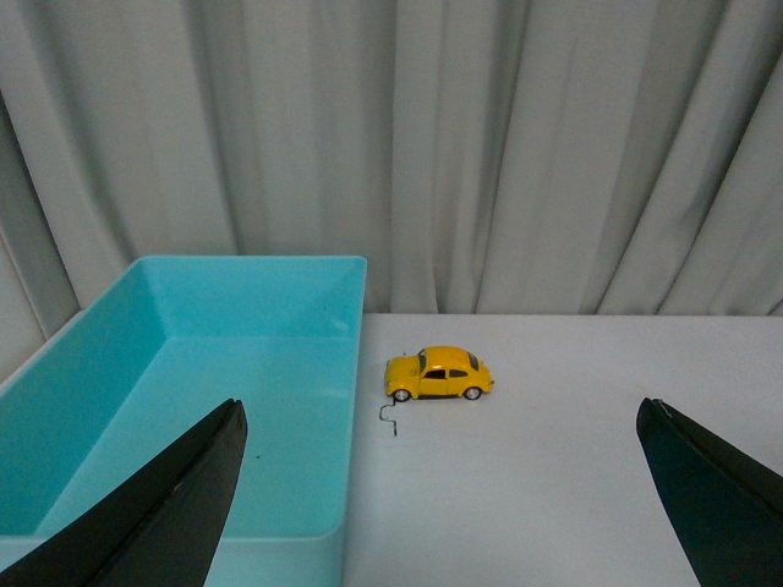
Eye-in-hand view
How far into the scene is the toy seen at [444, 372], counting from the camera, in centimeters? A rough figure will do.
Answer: Around 46 cm.
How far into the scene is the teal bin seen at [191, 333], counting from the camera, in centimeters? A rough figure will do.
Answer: Around 56 cm.
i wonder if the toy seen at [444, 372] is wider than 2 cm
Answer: yes
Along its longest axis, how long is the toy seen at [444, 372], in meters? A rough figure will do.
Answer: 0.10 m, roughly.
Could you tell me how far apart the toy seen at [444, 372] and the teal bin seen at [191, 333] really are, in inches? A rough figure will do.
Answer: Looks like 12 in.
